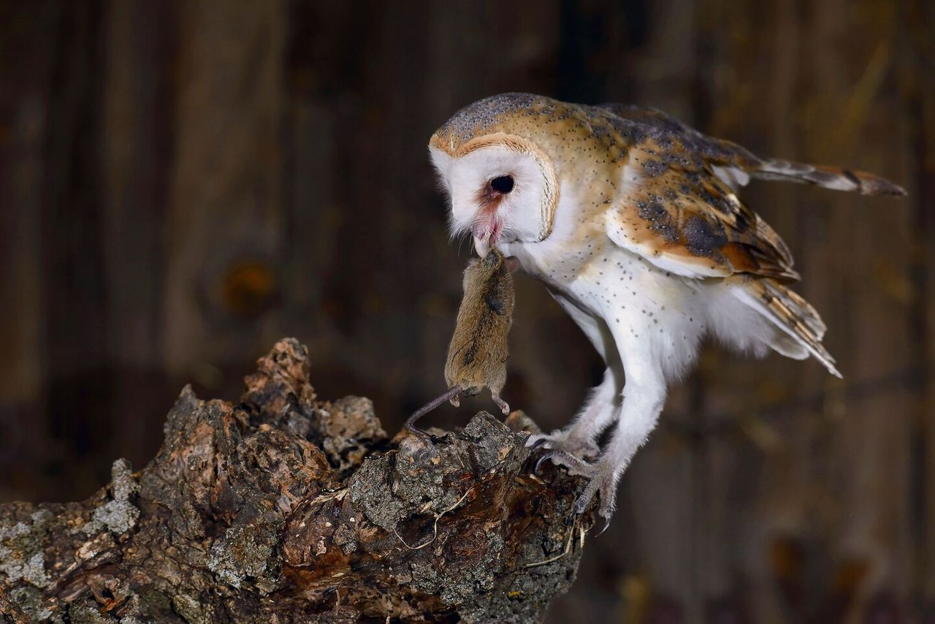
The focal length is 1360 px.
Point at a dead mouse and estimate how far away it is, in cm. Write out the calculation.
Position in the image: (479, 335)
Edges: (426, 434), (500, 250)
Size in pixels = sqrt((500 - 426)^2 + (434 - 250)^2) = 198 px
Actual size ≈ 13.0 cm
Distance from the camera = focal length * actual size / size in pixels = 1360 * 13.0 / 198 = 89.3 cm
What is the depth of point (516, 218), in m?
0.937
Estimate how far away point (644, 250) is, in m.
0.952
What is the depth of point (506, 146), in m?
0.906
